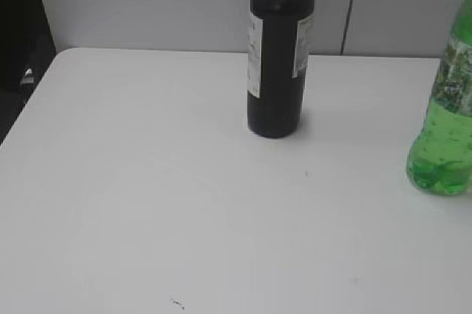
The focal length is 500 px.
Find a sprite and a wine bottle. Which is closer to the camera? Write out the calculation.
Sprite: pixel (455, 111), depth: about 40.0 cm
Wine bottle: pixel (279, 67), depth: about 46.5 cm
Comparison: 40.0 < 46.5
Answer: sprite
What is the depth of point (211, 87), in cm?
59.3
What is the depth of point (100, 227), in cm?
43.5
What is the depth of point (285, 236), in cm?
43.5
